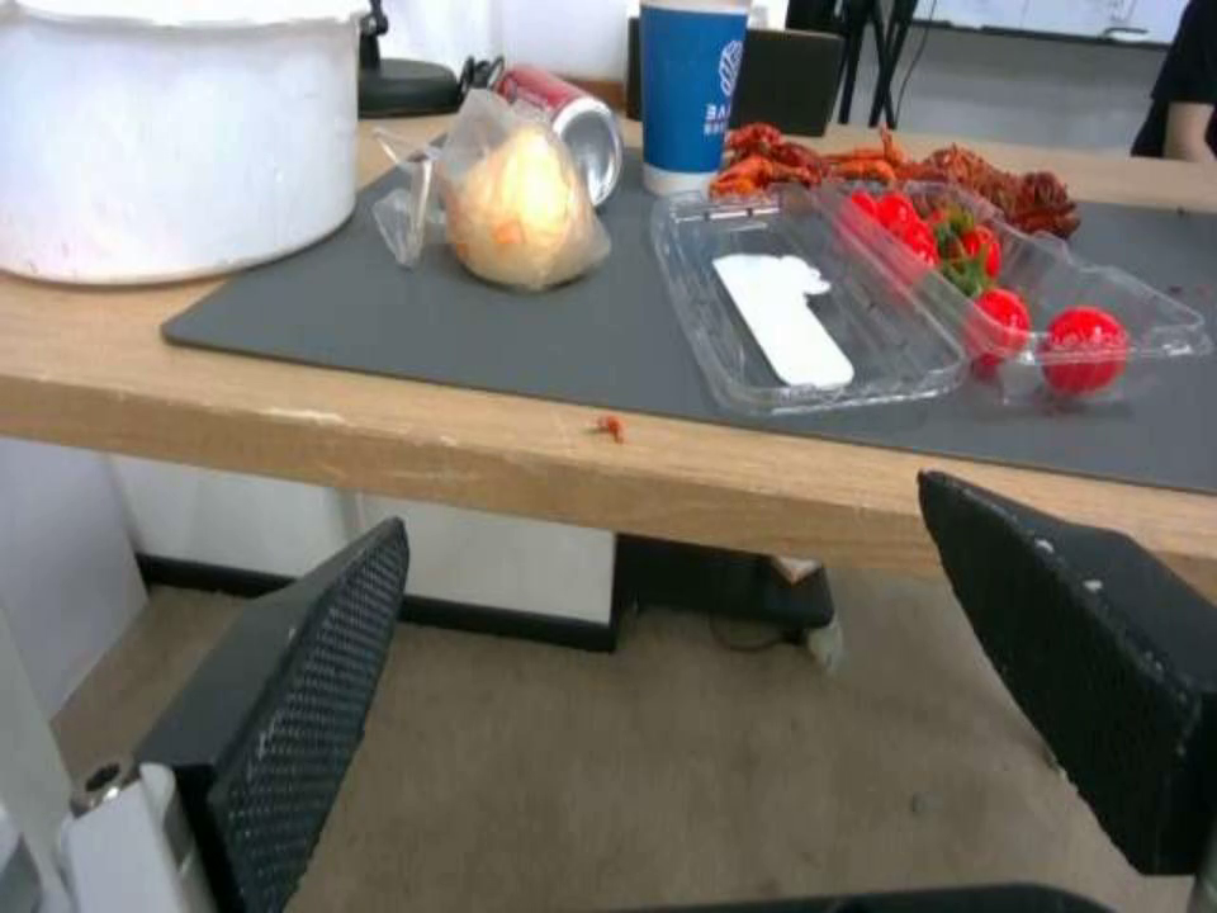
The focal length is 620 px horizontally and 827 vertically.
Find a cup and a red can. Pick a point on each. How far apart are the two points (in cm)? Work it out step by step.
Cup: at (691, 39), depth: about 40.9 cm
Red can: at (581, 118), depth: about 38.8 cm
Gap in the image plane: about 8.7 cm
Depth gap = 40.9 - 38.8 = 2.1 cm
Total distance = sqrt(gap in the image plane^2 + depth gap^2) = sqrt(8.7^2 + 2.1^2) = 8.9 cm
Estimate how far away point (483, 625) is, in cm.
116.2
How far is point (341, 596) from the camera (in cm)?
9.4
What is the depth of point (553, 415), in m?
0.237
